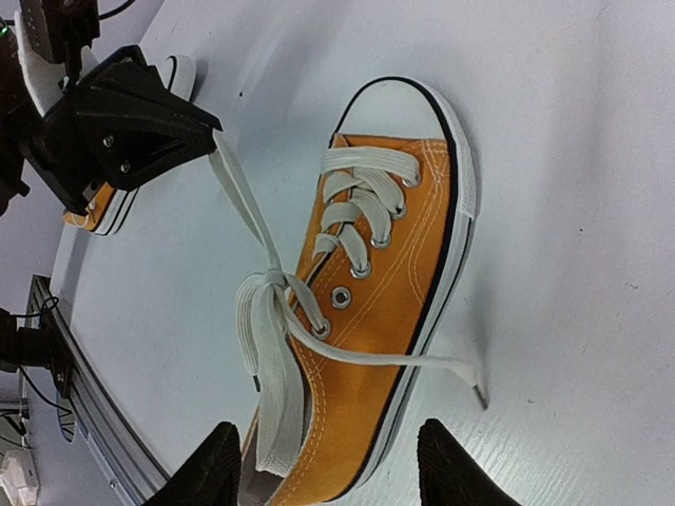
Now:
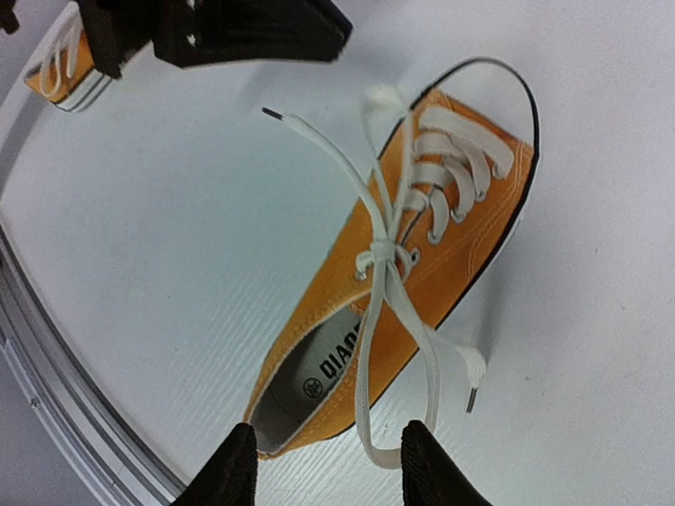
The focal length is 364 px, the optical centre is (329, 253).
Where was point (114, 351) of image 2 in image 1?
[167, 431]
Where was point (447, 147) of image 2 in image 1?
[348, 181]
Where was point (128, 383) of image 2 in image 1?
[180, 457]
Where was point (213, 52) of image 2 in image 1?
[140, 172]
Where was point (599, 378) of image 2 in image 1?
[629, 377]
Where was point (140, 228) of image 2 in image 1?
[170, 322]
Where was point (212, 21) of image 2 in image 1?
[133, 148]
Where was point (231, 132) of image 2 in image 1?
[219, 224]
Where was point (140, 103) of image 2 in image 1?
[154, 217]
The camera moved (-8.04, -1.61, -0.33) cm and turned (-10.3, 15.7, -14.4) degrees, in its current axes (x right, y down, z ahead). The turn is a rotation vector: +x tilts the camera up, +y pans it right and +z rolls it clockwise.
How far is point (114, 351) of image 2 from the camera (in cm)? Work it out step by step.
Match in image 1: (167, 431)
Lens distortion: too large to triangulate
Estimated depth ~ 26.0 cm
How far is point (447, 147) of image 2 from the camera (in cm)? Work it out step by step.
Match in image 1: (348, 181)
Lens distortion: too large to triangulate
Estimated depth ~ 16.4 cm
